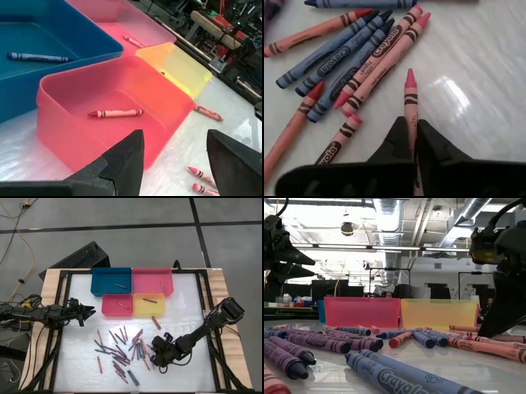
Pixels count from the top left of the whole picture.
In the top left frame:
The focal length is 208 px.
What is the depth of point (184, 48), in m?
0.748
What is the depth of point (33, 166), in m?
0.205
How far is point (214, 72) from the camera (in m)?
0.752
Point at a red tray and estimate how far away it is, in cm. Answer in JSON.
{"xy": [157, 108], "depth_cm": 34.9}
